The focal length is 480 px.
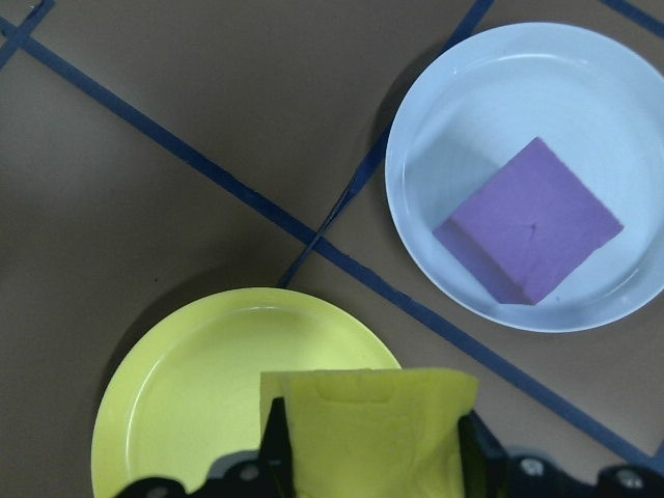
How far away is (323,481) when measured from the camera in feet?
0.44

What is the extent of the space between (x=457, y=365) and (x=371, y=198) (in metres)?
0.11

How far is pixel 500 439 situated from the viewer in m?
0.28

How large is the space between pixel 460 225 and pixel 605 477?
0.14 metres

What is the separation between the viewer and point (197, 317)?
27.9cm

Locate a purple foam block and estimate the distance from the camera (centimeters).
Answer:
(529,222), 22.8 centimeters

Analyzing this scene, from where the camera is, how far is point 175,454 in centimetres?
27.9

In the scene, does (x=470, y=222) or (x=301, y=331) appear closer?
(x=470, y=222)

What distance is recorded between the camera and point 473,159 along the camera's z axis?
296 millimetres

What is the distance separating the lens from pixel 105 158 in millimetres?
307

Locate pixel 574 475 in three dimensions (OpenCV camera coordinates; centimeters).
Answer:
(13.7, 13.1, 27.6)

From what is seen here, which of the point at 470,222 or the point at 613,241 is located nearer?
the point at 470,222

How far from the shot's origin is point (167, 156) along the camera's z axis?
1.004ft

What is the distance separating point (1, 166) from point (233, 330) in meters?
0.19

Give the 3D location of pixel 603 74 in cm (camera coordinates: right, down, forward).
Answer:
(16.4, -10.7, 29.3)

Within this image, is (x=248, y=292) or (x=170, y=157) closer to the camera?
(x=248, y=292)

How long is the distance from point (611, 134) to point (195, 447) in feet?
1.03

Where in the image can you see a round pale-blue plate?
(457, 114)

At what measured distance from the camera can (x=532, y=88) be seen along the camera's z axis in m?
0.30

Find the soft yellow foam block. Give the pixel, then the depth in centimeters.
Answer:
(368, 430), 14.2 centimeters
